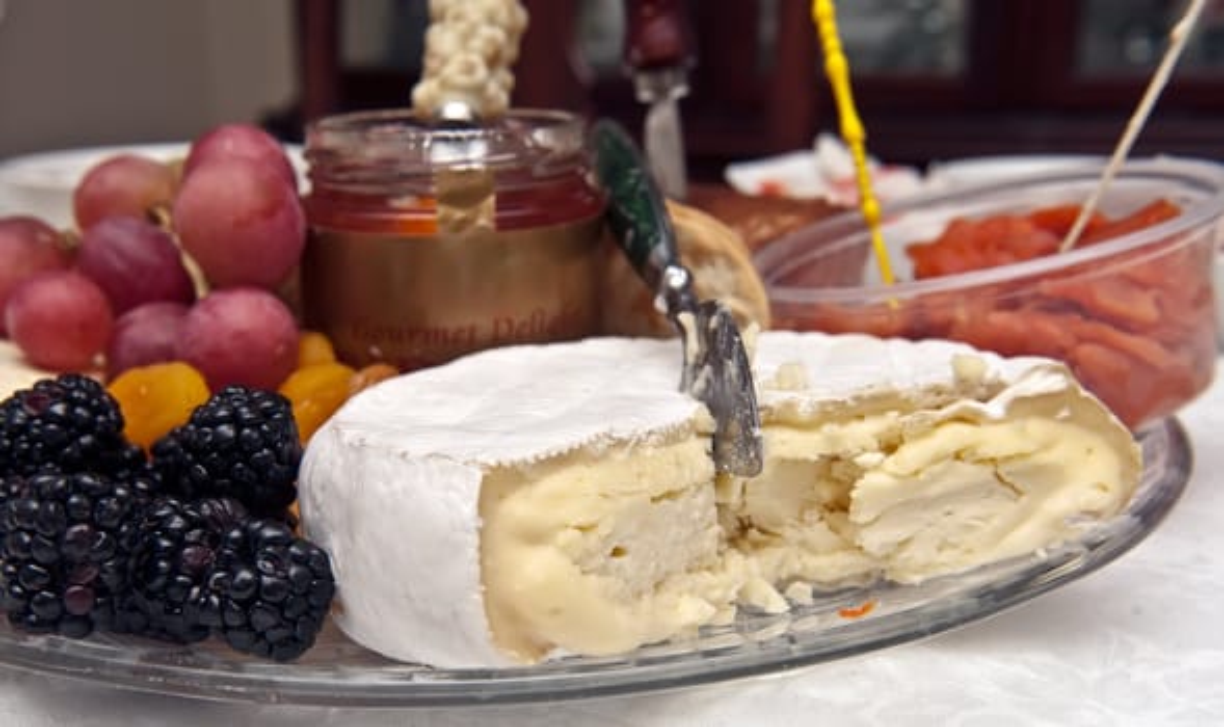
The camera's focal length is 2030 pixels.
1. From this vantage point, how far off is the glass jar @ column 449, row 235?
37.5 cm
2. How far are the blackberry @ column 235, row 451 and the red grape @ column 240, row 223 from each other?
6.5 cm
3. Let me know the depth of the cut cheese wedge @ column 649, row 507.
31.5 cm
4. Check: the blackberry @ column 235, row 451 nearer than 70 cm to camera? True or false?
True
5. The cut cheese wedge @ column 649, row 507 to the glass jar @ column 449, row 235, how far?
8.4 cm
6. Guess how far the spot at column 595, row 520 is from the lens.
30.9 cm
